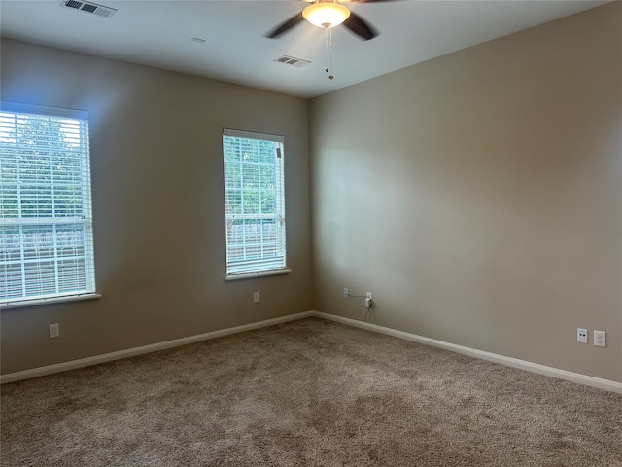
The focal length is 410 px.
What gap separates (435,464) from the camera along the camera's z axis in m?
2.06

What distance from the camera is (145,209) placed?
3.86 m

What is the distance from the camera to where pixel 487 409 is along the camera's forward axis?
8.66ft

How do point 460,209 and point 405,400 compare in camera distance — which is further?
point 460,209

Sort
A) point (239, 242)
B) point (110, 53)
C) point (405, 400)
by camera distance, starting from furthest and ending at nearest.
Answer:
point (239, 242) → point (110, 53) → point (405, 400)

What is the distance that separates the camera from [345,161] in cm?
472

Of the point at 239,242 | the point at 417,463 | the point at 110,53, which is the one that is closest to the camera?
the point at 417,463

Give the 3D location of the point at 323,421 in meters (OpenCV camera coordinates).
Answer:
(0.08, 1.17, 2.51)

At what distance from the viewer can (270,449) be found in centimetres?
222

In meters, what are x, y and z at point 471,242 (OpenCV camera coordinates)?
(1.43, 0.08, 3.60)

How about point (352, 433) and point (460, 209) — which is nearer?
point (352, 433)

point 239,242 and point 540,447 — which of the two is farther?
point 239,242

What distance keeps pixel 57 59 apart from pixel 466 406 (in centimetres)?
413

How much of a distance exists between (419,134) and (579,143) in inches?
54.8

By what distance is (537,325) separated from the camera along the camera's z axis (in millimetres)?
3211

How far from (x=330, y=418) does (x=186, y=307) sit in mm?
2175

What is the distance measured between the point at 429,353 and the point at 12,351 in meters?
3.49

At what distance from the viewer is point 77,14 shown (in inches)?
111

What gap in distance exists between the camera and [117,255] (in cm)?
369

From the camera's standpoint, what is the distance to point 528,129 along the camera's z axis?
3.21m

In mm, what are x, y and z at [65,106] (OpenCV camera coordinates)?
(-2070, -1070, 3418)

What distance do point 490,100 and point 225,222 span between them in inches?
111

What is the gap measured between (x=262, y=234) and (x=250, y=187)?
0.58 metres
